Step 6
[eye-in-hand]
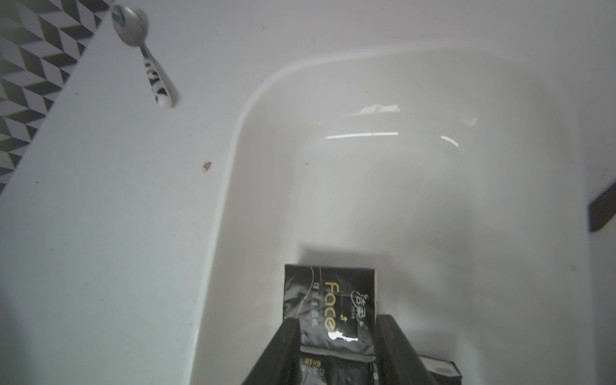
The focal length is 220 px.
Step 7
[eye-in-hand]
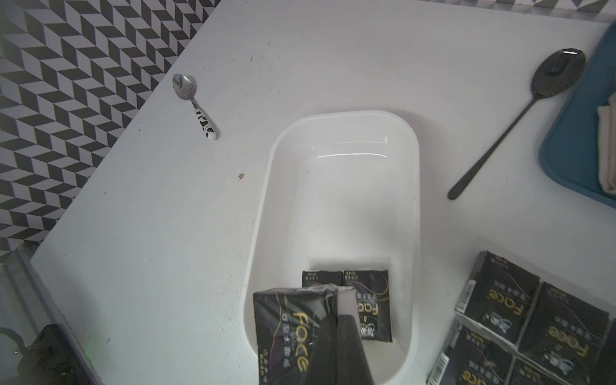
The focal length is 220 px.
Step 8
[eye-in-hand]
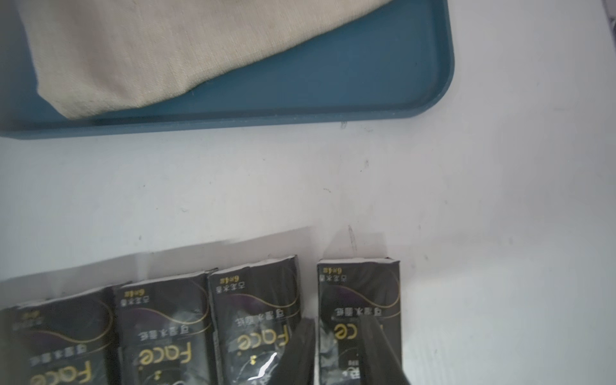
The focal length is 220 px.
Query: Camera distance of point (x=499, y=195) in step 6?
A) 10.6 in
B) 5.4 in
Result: B
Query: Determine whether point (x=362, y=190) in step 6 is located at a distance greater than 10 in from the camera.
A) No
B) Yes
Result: A
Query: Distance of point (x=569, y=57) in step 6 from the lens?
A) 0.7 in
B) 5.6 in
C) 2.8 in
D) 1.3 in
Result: B
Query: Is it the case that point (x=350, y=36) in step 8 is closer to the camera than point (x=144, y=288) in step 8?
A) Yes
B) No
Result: B
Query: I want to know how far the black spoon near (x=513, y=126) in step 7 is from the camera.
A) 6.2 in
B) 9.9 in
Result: B
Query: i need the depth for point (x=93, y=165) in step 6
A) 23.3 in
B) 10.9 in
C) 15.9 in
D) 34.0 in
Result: B
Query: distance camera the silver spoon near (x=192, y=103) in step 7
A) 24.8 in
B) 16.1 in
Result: B
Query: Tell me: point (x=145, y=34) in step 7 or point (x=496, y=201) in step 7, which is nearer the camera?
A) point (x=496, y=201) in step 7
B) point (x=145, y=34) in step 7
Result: A
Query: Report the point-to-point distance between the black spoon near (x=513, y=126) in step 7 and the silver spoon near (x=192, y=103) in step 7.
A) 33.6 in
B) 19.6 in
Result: B
